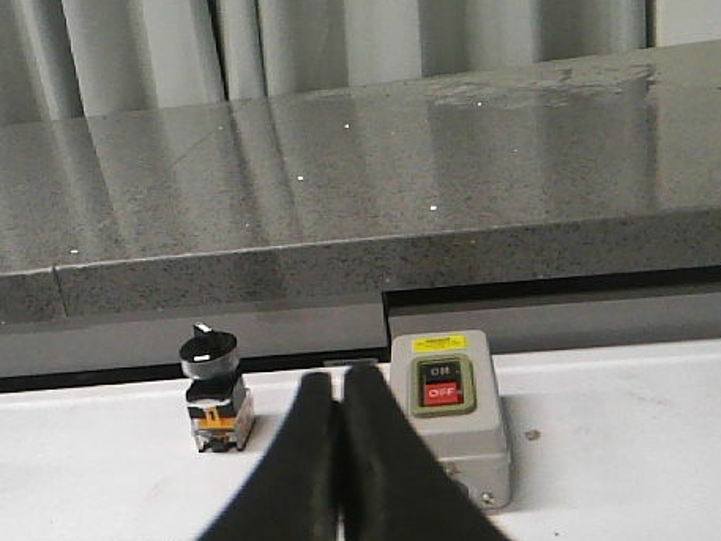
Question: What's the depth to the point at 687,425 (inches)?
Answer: The range from the camera to the point at 687,425 is 18 in.

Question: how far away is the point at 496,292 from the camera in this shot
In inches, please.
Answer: The camera is separated from the point at 496,292 by 21 in.

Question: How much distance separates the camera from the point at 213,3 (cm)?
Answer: The z-distance from the camera to the point at 213,3 is 108 cm.

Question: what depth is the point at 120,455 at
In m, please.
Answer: The depth of the point at 120,455 is 0.49 m.

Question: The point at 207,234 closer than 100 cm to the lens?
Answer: Yep.

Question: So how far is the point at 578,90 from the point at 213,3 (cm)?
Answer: Straight-line distance, the point at 578,90 to the point at 213,3: 53 cm.

